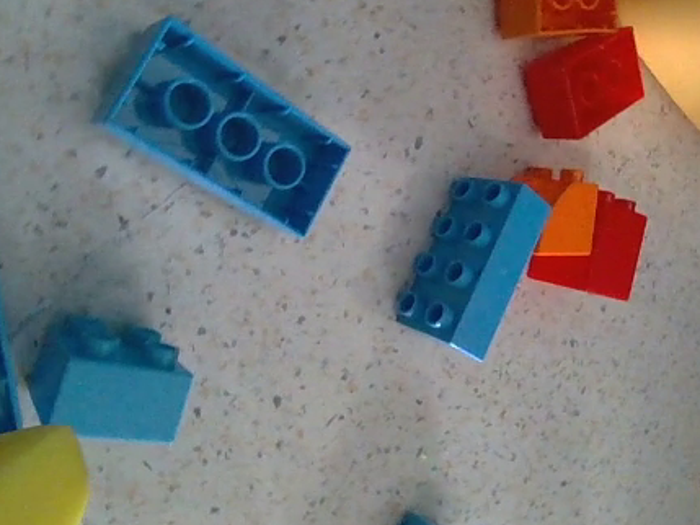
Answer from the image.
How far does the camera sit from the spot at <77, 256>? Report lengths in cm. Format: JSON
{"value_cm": 17.8}
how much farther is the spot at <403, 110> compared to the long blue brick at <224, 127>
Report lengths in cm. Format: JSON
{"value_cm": 4.7}
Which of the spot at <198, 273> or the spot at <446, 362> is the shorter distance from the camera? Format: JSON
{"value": "spot at <198, 273>"}
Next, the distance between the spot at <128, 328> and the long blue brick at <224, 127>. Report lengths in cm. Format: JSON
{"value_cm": 6.5}
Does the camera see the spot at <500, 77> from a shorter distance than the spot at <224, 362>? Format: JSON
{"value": false}
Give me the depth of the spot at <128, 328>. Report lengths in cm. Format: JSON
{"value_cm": 18.9}
